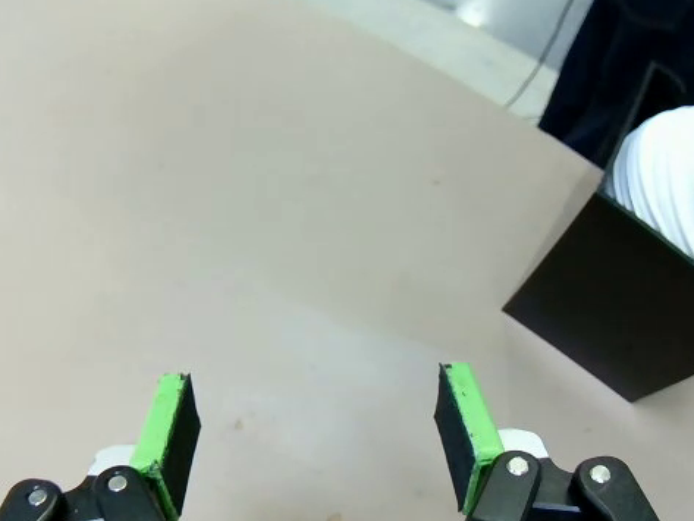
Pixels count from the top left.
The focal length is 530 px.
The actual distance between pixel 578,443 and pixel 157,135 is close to 36.6 centimeters.
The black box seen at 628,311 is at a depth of 24.6 centimeters.
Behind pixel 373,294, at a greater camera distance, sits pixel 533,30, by 140.9 centimeters.
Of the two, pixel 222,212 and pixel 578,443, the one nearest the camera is pixel 578,443.
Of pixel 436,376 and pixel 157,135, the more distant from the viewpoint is pixel 157,135.
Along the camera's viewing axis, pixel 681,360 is 24.3 centimeters out.
